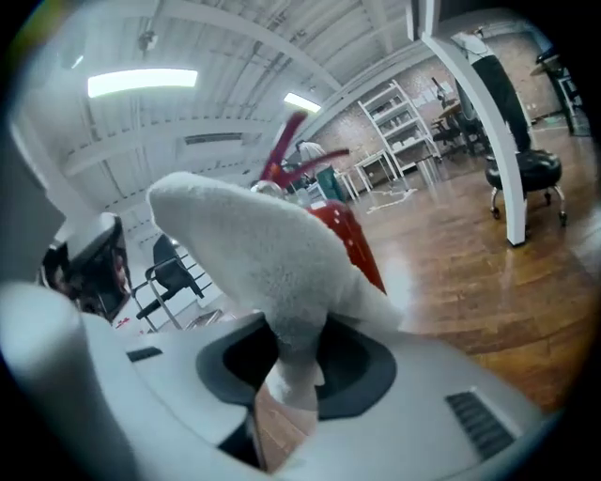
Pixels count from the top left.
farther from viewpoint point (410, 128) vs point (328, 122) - Point (328, 122).
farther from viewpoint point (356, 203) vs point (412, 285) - Point (356, 203).
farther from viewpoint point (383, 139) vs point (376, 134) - Point (376, 134).
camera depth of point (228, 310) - 1.21 m.
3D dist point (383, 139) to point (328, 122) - 1.86 m.
